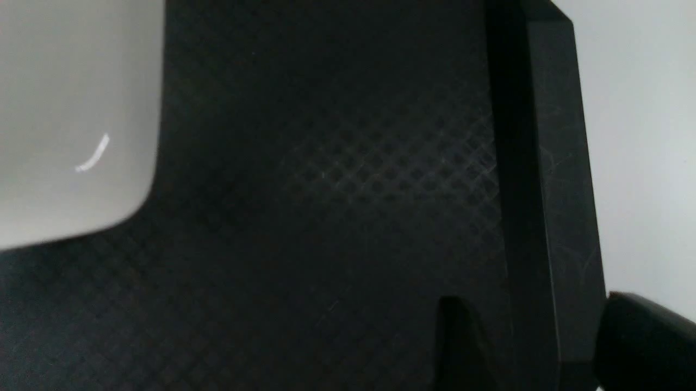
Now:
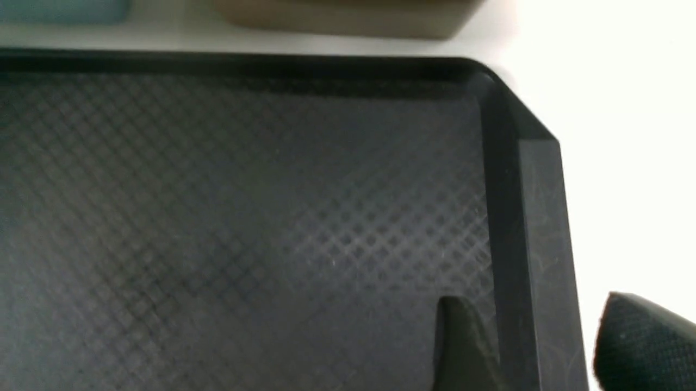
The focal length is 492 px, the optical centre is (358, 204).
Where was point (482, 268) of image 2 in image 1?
[486, 171]
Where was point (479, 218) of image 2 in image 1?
[483, 117]
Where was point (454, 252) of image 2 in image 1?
[456, 156]
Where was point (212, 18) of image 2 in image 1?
out of view
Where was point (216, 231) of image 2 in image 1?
[192, 146]
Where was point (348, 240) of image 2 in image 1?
[338, 150]
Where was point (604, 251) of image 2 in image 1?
[624, 147]
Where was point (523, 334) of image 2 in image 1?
[533, 238]
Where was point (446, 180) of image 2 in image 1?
[445, 77]
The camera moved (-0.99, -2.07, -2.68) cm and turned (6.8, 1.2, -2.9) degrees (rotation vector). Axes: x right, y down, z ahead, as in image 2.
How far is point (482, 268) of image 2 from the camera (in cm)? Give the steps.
Match in image 1: (486, 171)
Lens distortion: small
Corrected for the turn = (486, 171) rotated by (-6.8, -1.2, 2.9) degrees = (475, 236)
Parallax in y = 236 - 268 = -32 px
Pixels from centre = 236 - 204 = 32 px
Depth = (focal length * move down - pixels from centre * move ahead) / parallax = (492 * (-2.07) - 32 * (-2.68)) / (-32) = (-1018.44 - (-85.76)) / (-32) = -932.68 / (-32) = 29.1 cm
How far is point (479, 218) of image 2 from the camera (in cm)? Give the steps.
Match in image 1: (483, 117)
Lens distortion: small
Corrected for the turn = (483, 117) rotated by (-6.8, -1.2, 2.9) degrees = (473, 183)
Parallax in y = 183 - 218 = -35 px
Pixels from centre = 183 - 204 = -21 px
Depth = (focal length * move down - pixels from centre * move ahead) / parallax = (492 * (-2.07) - (-21) * (-2.68)) / (-35) = (-1018.44 - 56.28) / (-35) = -1074.72 / (-35) = 30.7 cm
